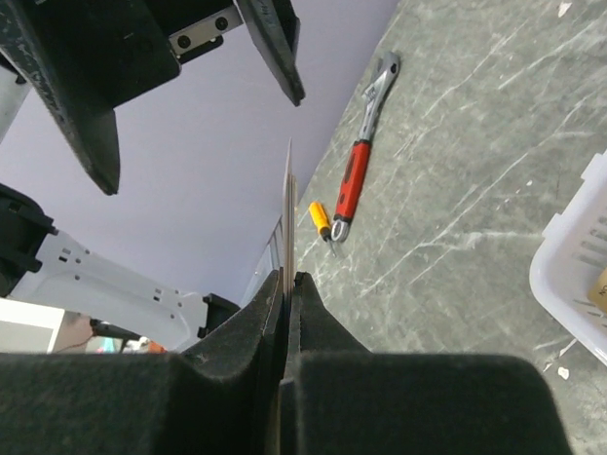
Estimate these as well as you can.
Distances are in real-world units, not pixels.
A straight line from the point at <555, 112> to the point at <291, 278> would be 26.0 centimeters long.
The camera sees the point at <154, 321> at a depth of 47.9 centimeters.
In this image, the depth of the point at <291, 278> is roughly 13.0 centimeters.
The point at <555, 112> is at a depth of 29.1 centimeters.
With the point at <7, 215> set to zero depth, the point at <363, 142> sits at 14.4 centimeters.
